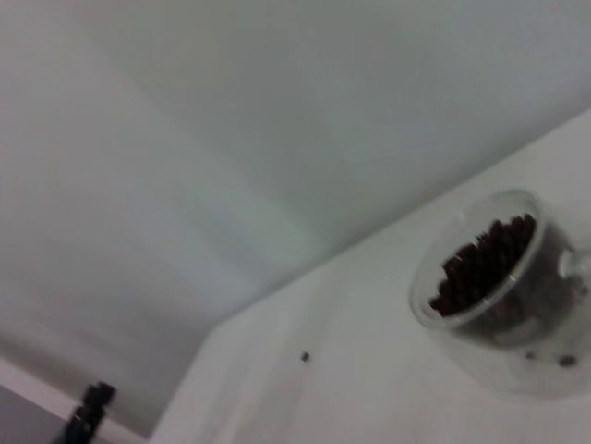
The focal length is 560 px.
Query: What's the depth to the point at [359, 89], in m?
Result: Roughly 0.518 m
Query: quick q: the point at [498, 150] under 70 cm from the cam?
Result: Yes
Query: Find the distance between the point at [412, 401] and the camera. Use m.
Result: Roughly 0.392 m
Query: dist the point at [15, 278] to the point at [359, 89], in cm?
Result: Roughly 82.5 cm
